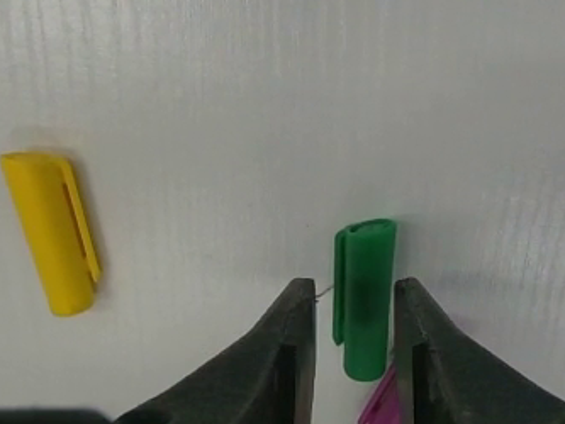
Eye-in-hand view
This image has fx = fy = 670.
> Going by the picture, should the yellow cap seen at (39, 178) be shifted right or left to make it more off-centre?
left
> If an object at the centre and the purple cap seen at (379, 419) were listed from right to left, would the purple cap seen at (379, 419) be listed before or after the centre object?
before
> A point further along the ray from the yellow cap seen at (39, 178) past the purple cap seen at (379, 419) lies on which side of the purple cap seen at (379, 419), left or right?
right
